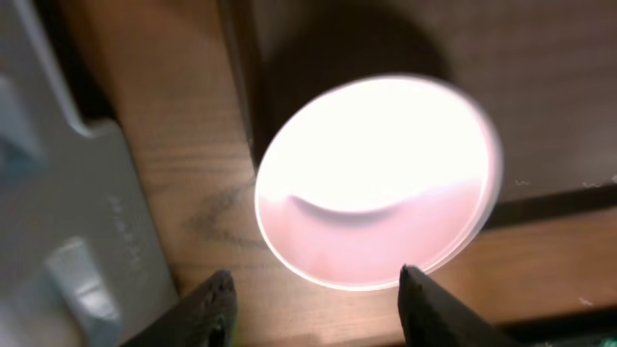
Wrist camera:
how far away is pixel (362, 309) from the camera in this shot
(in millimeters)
approx. 266 millimeters
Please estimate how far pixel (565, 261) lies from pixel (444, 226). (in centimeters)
approx. 16.5 centimeters
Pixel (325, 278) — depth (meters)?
approx. 0.176 meters
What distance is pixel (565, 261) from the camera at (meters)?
approx. 0.262 meters
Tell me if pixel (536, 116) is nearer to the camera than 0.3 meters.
yes
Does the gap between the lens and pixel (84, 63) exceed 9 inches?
no
